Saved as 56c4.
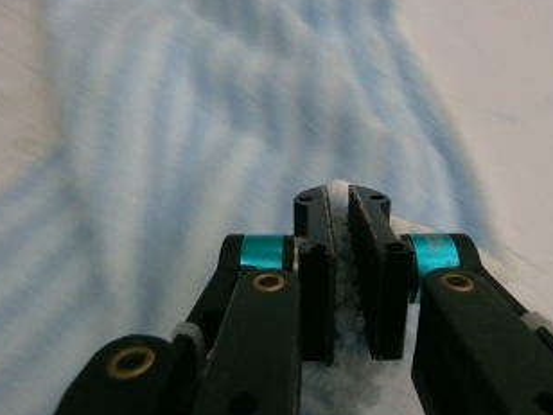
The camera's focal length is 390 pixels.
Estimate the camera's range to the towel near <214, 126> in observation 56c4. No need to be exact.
18 centimeters
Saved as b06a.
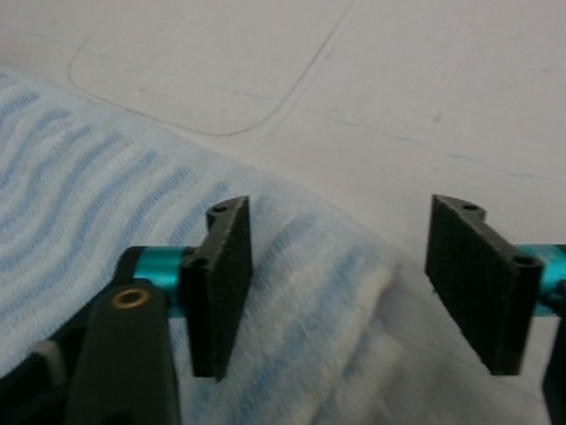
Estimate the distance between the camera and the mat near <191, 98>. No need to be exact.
18 centimeters
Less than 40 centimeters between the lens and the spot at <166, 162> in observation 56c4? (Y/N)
Y
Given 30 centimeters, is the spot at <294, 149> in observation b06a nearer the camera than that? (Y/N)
Y
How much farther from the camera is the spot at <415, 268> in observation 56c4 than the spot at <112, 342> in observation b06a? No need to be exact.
2 centimeters
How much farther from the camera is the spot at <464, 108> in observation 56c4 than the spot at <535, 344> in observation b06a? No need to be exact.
9 centimeters
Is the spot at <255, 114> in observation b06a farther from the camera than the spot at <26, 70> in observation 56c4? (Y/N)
N
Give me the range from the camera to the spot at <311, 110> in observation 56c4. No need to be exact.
19 centimeters
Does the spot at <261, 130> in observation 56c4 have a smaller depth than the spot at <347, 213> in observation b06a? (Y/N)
N
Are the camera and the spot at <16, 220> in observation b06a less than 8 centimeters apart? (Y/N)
N
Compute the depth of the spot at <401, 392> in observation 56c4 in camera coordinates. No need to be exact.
11 centimeters
